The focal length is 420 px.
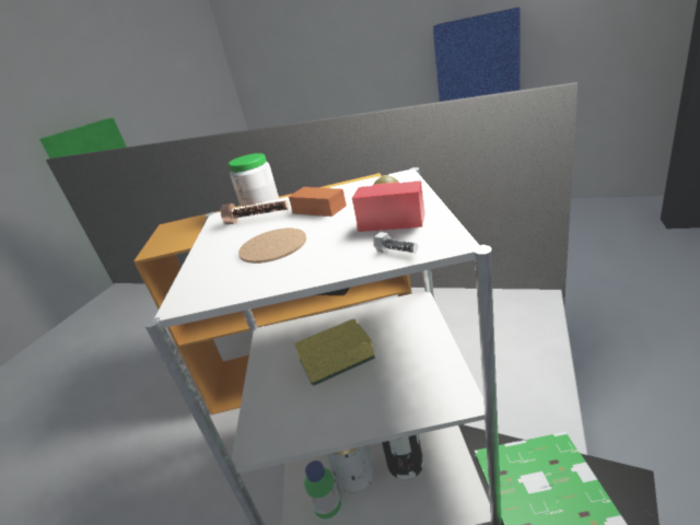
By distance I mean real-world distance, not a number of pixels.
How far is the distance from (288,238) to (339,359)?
0.22 meters

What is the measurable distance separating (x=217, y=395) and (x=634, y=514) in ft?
2.79

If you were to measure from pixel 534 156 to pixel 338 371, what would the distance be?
694 millimetres

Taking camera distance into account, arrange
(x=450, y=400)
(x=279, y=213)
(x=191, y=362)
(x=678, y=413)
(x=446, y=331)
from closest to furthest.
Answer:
(x=450, y=400)
(x=279, y=213)
(x=446, y=331)
(x=191, y=362)
(x=678, y=413)

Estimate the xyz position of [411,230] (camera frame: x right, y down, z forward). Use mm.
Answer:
(73, -38, 500)

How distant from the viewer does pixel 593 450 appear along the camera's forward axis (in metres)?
1.45

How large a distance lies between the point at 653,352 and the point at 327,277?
1.88m

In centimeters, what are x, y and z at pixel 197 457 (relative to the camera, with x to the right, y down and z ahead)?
(-32.0, 40.9, 88.6)

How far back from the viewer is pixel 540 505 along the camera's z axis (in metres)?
0.66

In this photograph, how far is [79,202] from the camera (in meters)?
1.55

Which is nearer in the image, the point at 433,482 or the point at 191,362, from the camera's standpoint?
the point at 433,482

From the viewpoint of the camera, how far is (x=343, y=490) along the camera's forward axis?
0.74 m

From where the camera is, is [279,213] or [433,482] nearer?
[279,213]

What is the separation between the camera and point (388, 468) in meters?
0.75

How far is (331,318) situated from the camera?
2.594ft

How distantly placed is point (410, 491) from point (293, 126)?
0.90 meters

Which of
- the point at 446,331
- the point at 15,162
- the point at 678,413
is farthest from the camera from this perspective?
the point at 15,162

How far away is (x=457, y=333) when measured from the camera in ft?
3.50

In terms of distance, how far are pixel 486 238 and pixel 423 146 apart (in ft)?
0.98

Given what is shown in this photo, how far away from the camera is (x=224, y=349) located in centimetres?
119.7

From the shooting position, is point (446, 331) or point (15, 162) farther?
point (15, 162)

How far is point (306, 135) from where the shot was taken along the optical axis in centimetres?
113.6

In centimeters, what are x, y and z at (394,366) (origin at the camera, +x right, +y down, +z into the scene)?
(6.8, 16.0, 64.9)
